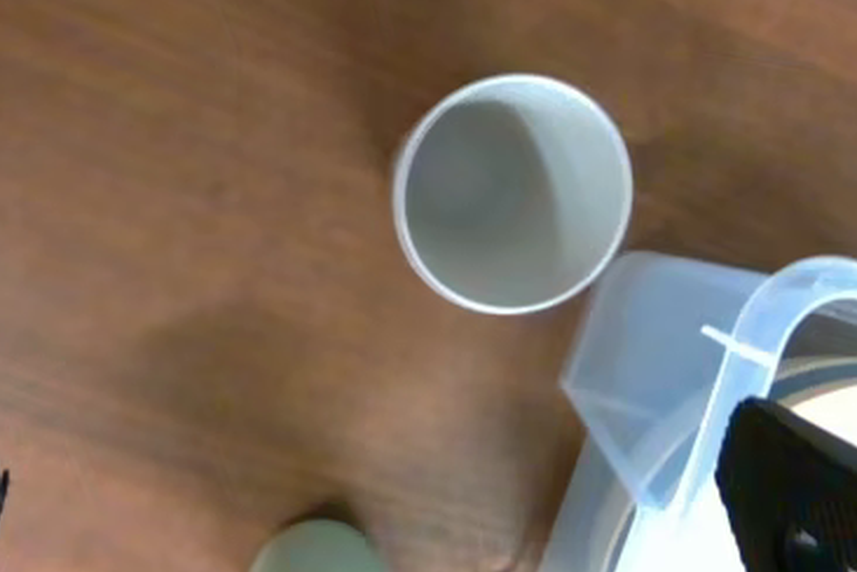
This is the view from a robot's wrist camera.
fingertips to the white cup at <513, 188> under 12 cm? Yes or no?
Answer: No.
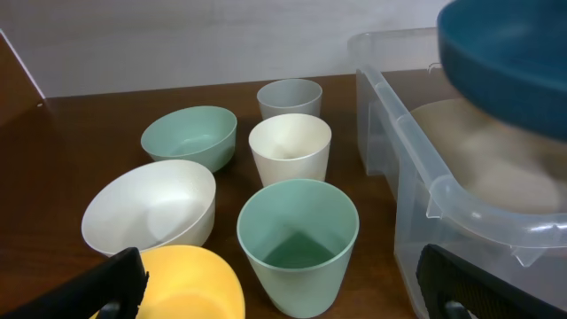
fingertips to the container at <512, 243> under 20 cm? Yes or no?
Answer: Yes.
